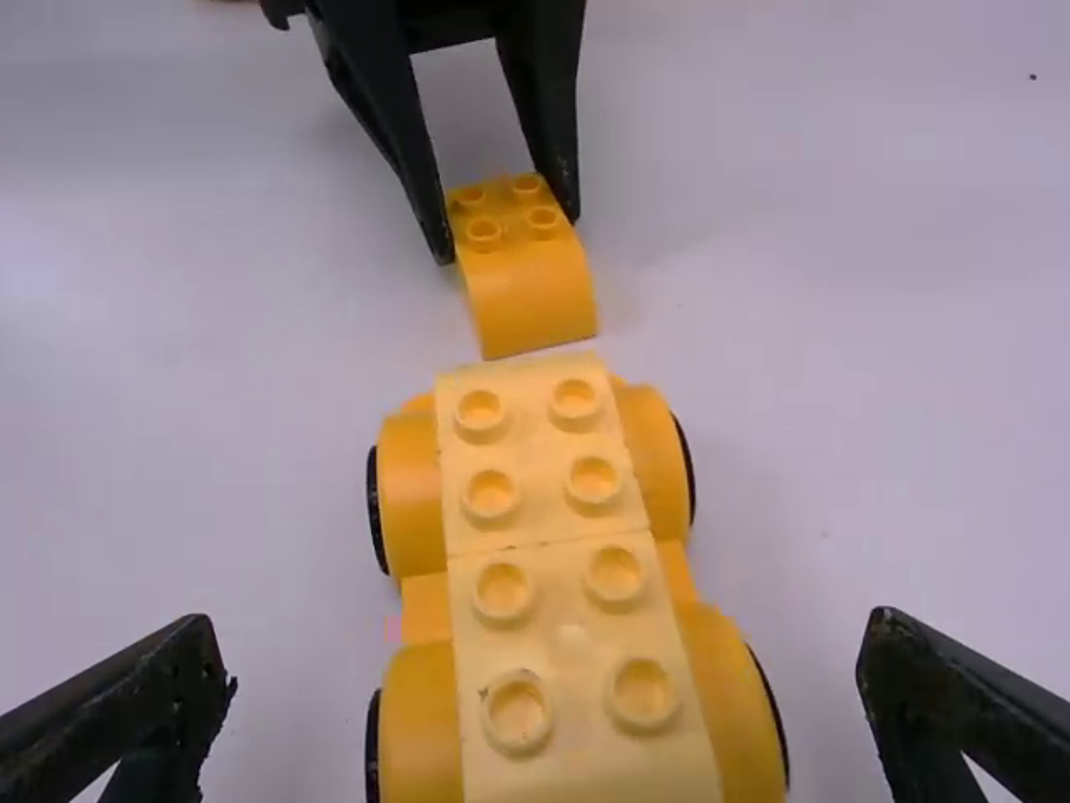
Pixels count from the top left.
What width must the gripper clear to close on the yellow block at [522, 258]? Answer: 32 mm
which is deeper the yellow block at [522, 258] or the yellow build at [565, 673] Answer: the yellow block
